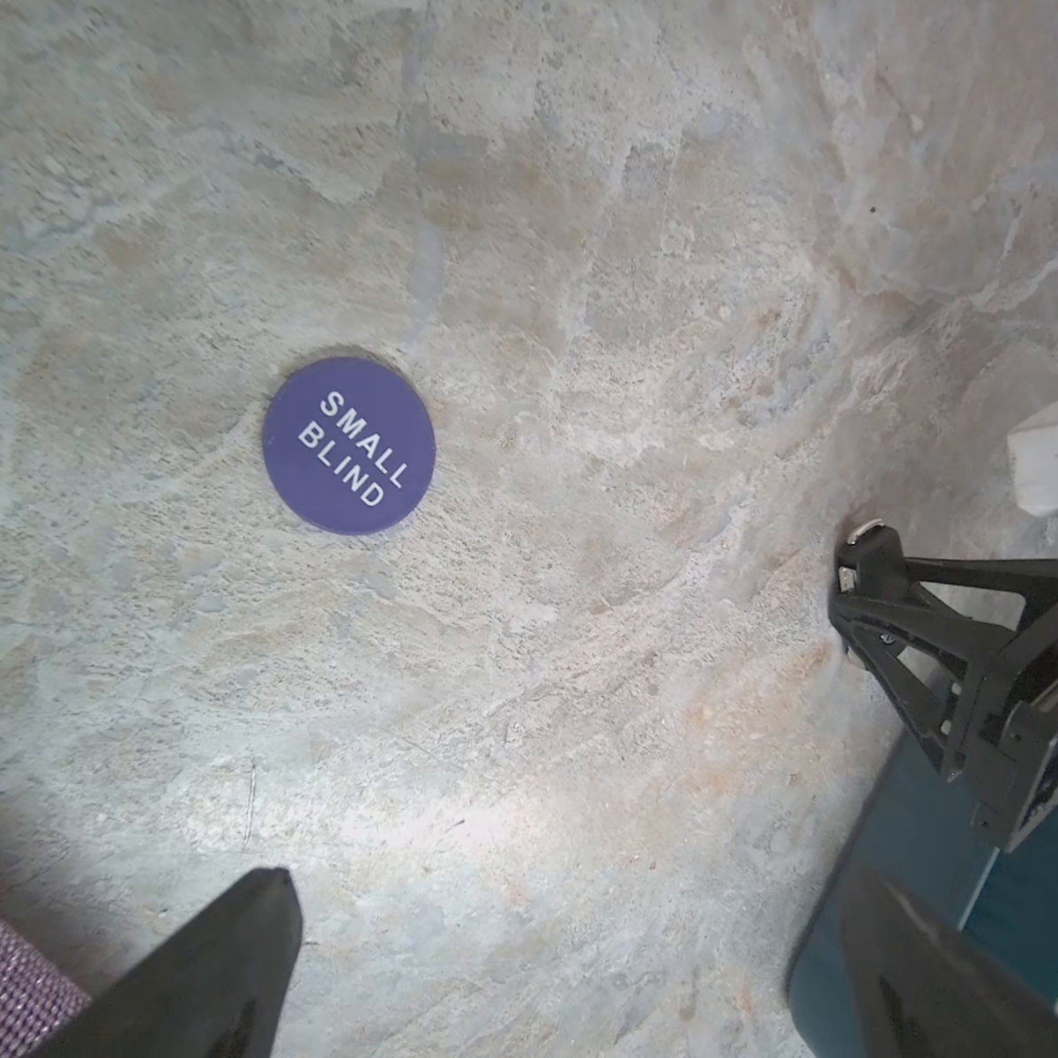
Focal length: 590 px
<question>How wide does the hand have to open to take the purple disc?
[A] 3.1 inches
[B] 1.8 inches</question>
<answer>[B] 1.8 inches</answer>
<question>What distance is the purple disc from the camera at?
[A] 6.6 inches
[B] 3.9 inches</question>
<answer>[A] 6.6 inches</answer>
